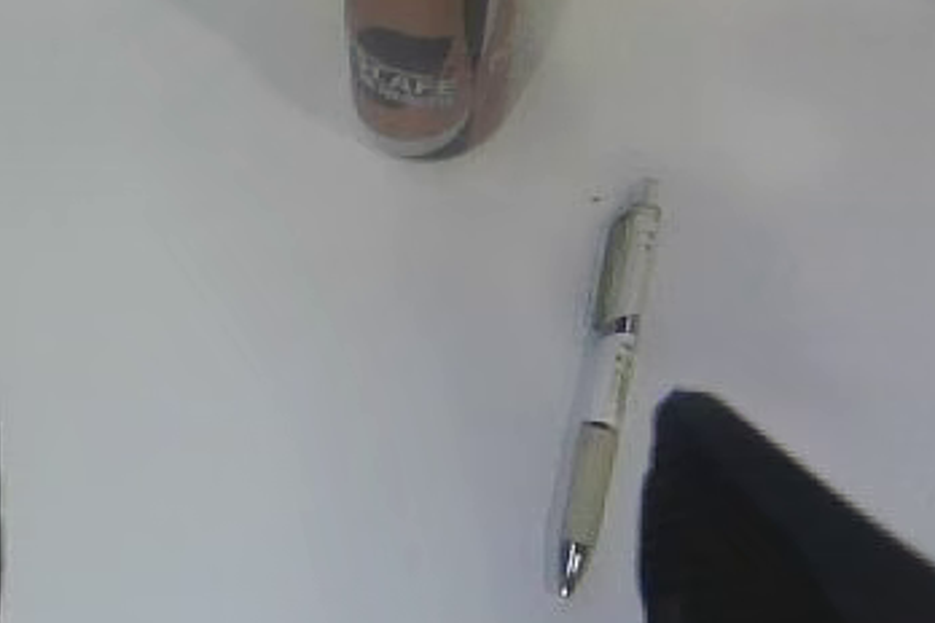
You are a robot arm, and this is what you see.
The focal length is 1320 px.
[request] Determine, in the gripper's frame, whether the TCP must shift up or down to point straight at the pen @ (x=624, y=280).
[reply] Down
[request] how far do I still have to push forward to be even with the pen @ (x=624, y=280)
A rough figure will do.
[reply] About 31 cm
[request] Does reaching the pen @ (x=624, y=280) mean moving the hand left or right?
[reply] Right
